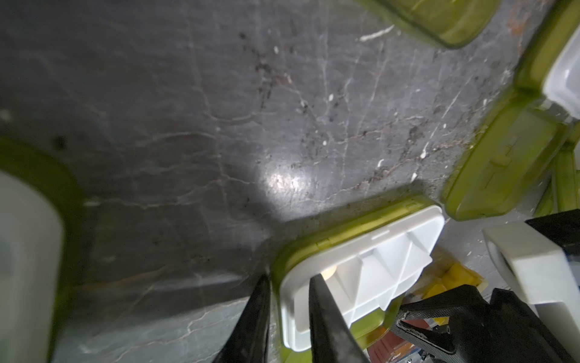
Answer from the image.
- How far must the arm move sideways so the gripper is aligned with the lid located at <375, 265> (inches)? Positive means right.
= 1.7
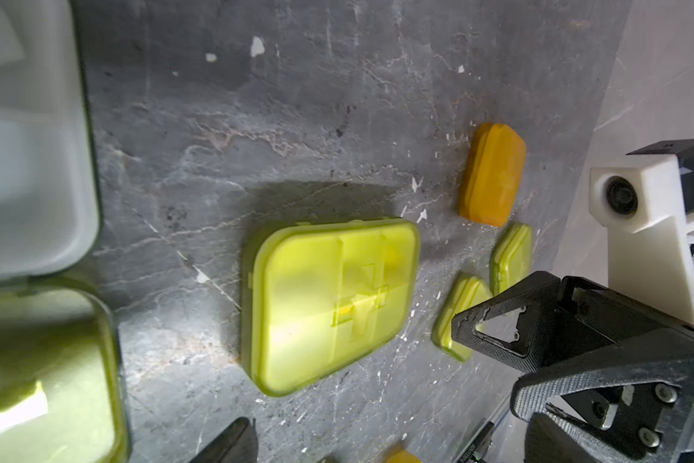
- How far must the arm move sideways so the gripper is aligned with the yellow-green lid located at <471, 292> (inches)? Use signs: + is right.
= 2.8
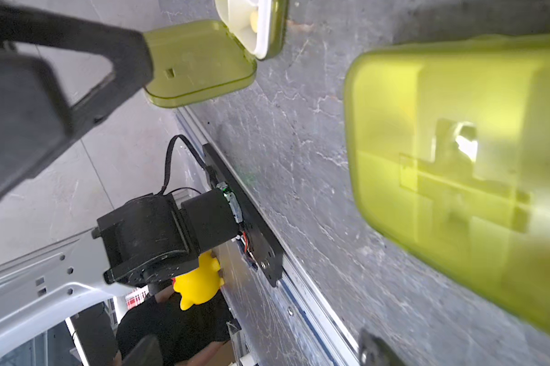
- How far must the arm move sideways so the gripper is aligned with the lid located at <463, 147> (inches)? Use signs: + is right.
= 2.0
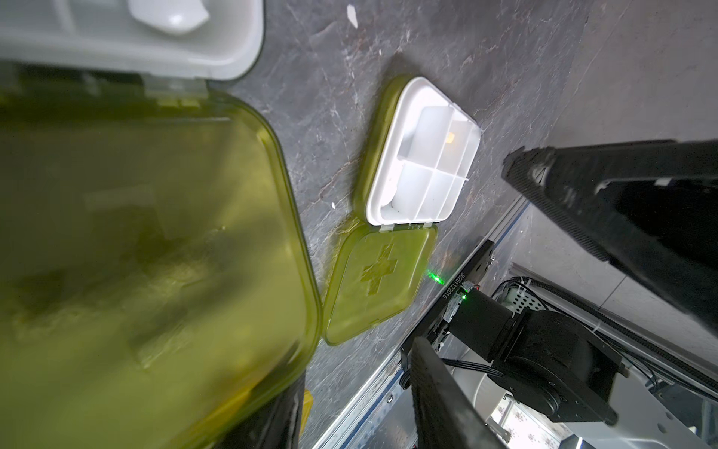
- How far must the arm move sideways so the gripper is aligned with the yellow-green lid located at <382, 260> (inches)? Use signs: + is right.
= 0.6
